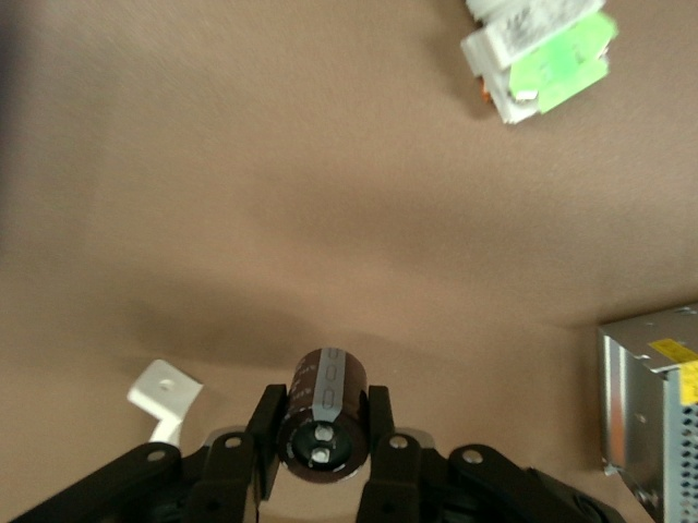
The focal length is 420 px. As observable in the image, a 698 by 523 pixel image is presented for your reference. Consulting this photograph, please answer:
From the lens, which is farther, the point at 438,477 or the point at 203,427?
the point at 203,427

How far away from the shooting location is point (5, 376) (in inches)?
7.85

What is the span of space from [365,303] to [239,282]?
58 mm

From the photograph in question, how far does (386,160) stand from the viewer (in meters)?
0.174

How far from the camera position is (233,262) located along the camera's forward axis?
0.609 ft

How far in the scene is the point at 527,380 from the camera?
0.214 meters

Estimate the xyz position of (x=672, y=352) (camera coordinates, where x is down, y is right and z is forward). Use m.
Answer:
(0.036, 0.135, 0.177)

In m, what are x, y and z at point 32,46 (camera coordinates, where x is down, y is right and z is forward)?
(-0.081, -0.117, 0.154)

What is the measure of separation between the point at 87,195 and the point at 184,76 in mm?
64

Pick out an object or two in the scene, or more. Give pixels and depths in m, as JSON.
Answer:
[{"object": "capacitor", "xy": [322, 410], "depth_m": 0.131}]

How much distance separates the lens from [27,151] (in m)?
0.166

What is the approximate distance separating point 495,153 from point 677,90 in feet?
0.250

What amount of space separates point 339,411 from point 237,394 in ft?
0.313

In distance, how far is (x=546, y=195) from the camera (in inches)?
7.17

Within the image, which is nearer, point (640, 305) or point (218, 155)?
point (218, 155)

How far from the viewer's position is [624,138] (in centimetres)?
17.5

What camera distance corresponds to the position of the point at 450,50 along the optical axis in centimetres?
16.1

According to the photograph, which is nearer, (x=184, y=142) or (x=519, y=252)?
(x=184, y=142)
